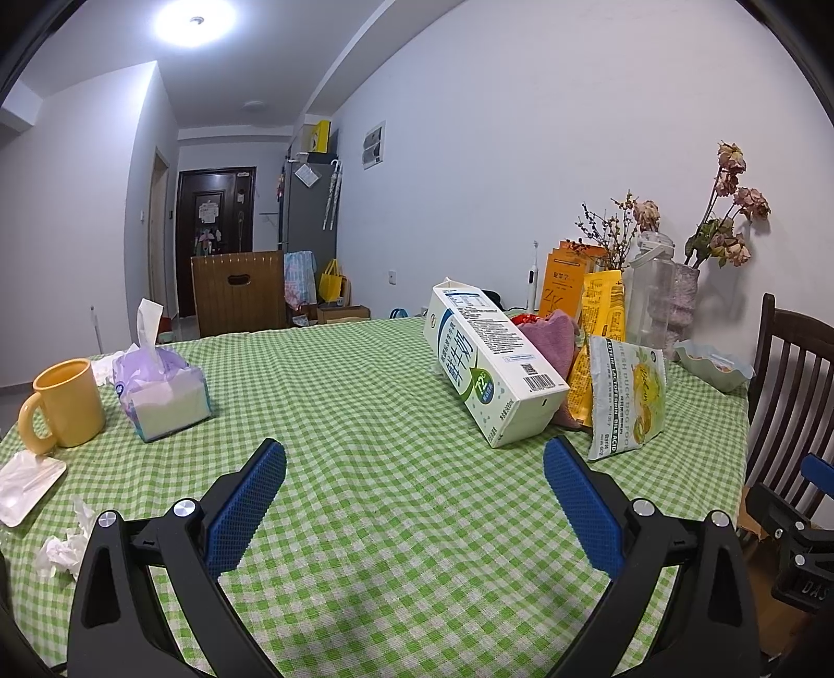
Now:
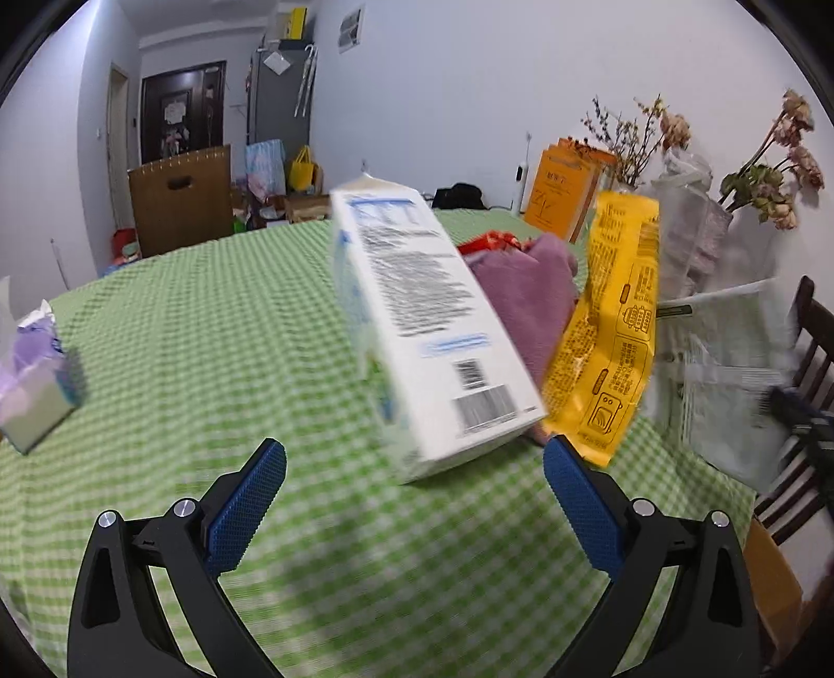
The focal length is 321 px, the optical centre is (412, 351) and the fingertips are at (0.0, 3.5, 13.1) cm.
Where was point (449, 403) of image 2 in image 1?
[522, 379]
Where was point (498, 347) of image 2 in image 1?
[539, 359]
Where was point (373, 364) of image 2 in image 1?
[476, 373]
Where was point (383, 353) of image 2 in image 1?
[483, 364]
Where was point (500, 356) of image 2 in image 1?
[541, 363]
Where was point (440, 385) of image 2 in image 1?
[516, 372]
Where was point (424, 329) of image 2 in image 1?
[503, 351]
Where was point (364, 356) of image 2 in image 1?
[468, 373]
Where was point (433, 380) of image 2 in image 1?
[512, 370]
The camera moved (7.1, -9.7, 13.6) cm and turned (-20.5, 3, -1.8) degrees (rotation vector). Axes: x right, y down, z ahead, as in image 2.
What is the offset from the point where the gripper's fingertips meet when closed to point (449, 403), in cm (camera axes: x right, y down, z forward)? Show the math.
Match in image 1: (522, 379)
Lens distortion: small
Corrected for the turn = (522, 379) rotated by (20.5, -3, 1.8) degrees = (507, 266)
Disparity in y = 266 - 403 = -137 px
Pixels from centre = 266 - 351 = -85 px
Depth = (focal length * move down - pixels from centre * move ahead) / disparity = (321 * (-9.7) - (-85) * 13.6) / (-137) = (-3113.7 - (-1156)) / (-137) = -1957.7 / (-137) = 14.3 cm
Right of the camera = (x - centre x) * depth / focal length = (449 - 412) * 14.3 / 321 = 1.6 cm
Down from the camera = (y - centre y) * depth / focal length = (403 - 351) * 14.3 / 321 = 2.3 cm
From the fingertips = (right, down, depth) - fingertips = (1.6, 2.3, 14.3) - (0.0, 3.5, 13.1) = (1.6, -1.2, 1.2) cm
If I closed now, would that point be between the fingertips? maybe
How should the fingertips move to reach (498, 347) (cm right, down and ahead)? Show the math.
Match in image 1: (539, 359)
Lens distortion: small
Corrected for the turn = (539, 359) rotated by (20.5, -3, 1.8) degrees = (528, 245)
Disparity in y = 245 - 347 = -102 px
Pixels from centre = 245 - 351 = -106 px
Depth = (focal length * move down - pixels from centre * move ahead) / disparity = (321 * (-9.7) - (-106) * 13.6) / (-102) = (-3113.7 - (-1441.6)) / (-102) = -1672.1 / (-102) = 16.4 cm
Right of the camera = (x - centre x) * depth / focal length = (498 - 412) * 16.4 / 321 = 4.4 cm
Down from the camera = (y - centre y) * depth / focal length = (347 - 351) * 16.4 / 321 = -0.2 cm
From the fingertips = (right, down, depth) - fingertips = (4.4, -0.2, 16.4) - (0.0, 3.5, 13.1) = (4.4, -3.7, 3.3) cm
If I closed now, would that point be between the fingertips? no
